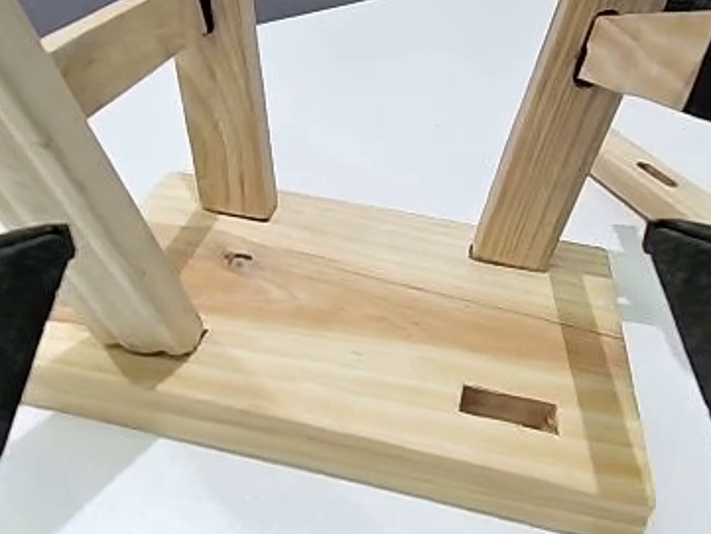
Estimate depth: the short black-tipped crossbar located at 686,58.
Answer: Close to 163 millimeters.
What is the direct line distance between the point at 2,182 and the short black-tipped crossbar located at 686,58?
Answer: About 193 millimeters, straight-line.
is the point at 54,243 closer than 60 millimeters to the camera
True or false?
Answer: False
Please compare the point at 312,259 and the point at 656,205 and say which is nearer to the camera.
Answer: I'd say the point at 312,259.
